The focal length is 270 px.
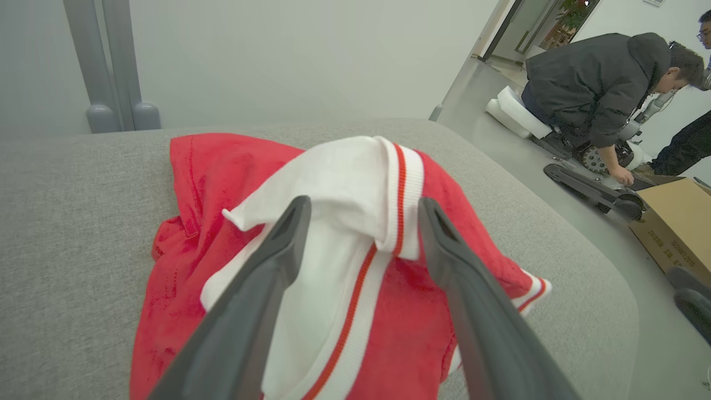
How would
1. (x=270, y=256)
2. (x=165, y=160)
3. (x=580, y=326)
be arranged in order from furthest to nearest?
1. (x=580, y=326)
2. (x=165, y=160)
3. (x=270, y=256)

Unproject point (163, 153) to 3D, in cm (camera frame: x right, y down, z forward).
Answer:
(-18.8, -3.8, 26.3)

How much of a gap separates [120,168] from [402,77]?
77.8 centimetres

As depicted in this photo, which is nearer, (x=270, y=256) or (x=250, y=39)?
(x=270, y=256)

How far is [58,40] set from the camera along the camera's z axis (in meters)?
0.374

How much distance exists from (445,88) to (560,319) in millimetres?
881

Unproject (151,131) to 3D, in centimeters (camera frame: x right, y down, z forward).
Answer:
(-22.2, -6.7, 29.1)

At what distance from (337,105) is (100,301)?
69.6cm

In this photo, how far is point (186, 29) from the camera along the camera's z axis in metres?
0.459

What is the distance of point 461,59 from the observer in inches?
36.50

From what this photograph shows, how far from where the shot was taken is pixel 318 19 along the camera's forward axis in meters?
0.573

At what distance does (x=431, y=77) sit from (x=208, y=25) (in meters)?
0.691

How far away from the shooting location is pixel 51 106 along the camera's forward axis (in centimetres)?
42.0

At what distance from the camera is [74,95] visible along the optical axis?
0.429 m

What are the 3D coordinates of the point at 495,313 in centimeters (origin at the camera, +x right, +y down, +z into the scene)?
(3.2, 2.8, 6.2)

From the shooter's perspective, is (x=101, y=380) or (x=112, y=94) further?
(x=112, y=94)

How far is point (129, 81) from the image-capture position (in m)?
0.462

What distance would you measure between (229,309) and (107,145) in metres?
0.290

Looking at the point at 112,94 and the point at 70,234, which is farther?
the point at 112,94

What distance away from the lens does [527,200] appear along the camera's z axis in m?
0.488

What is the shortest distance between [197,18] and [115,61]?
15.3 centimetres

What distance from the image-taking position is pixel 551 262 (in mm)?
369

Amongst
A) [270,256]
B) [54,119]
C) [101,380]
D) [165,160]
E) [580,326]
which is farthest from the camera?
[54,119]
